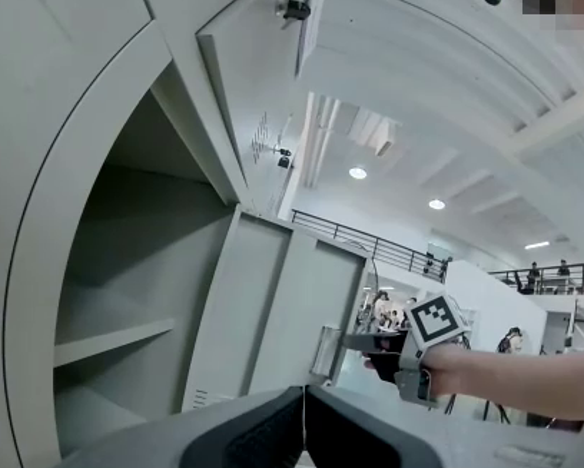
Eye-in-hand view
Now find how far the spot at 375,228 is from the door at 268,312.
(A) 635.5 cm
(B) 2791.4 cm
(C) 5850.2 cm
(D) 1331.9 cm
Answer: A
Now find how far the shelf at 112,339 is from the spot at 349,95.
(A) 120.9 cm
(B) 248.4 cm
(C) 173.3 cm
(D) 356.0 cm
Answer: C
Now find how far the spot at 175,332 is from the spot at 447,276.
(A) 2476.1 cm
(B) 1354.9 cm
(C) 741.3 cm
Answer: C
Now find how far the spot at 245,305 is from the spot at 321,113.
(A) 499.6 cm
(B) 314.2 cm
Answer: A
